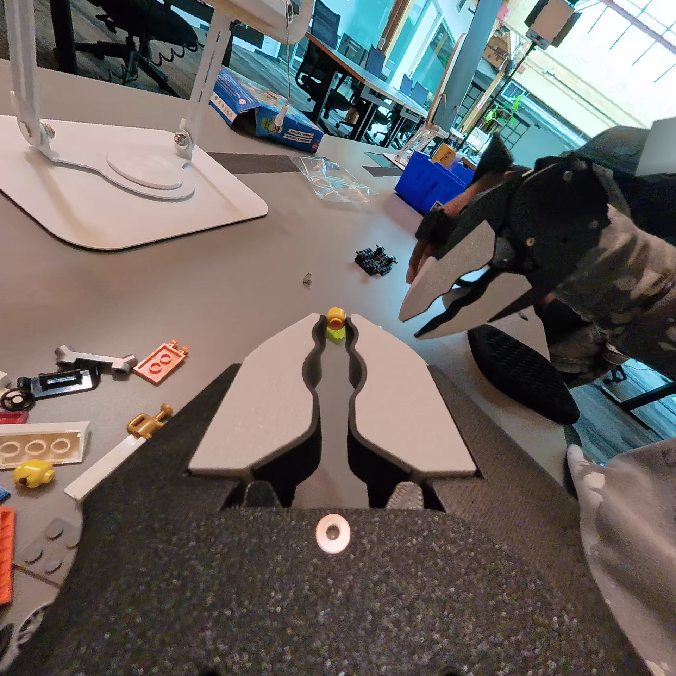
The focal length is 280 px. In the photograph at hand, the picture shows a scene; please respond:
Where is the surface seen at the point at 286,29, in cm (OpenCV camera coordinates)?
(-4.8, -28.3, 26.1)

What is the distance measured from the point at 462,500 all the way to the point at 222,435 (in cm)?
5.6

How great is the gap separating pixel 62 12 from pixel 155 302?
1.46 m

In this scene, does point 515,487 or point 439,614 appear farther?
point 515,487

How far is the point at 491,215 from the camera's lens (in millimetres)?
197

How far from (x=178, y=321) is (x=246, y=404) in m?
0.16

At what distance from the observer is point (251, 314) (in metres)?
0.24

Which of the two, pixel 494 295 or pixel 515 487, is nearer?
pixel 515 487

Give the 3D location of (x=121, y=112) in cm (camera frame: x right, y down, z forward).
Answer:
(-26.1, -27.1, 34.1)

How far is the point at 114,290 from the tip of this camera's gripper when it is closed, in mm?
165

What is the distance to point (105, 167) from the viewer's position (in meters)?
0.26

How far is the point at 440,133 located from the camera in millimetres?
1004

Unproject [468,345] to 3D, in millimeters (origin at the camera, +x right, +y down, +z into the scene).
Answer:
(186, 10, 406)

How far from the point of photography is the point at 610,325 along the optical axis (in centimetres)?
30.5

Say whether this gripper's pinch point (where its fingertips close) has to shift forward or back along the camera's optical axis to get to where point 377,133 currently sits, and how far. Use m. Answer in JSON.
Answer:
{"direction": "forward", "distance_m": 4.555}

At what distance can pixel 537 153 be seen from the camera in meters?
4.77

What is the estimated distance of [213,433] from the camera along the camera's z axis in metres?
0.07

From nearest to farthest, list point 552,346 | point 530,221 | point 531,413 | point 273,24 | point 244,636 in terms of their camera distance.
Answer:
point 244,636 → point 530,221 → point 273,24 → point 531,413 → point 552,346

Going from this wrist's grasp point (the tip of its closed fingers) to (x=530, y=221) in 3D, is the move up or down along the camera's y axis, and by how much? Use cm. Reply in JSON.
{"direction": "up", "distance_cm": 7.1}

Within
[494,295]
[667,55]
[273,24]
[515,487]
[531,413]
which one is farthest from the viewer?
[667,55]

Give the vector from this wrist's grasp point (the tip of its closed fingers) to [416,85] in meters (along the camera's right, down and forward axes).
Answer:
(1.354, -4.339, 4.732)

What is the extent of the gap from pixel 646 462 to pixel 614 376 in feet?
12.85

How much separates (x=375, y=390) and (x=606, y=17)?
7.00 m

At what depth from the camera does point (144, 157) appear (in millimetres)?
290

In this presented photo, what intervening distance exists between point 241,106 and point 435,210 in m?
0.44

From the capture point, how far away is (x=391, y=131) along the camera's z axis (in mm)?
4283

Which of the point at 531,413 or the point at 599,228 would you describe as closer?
the point at 599,228
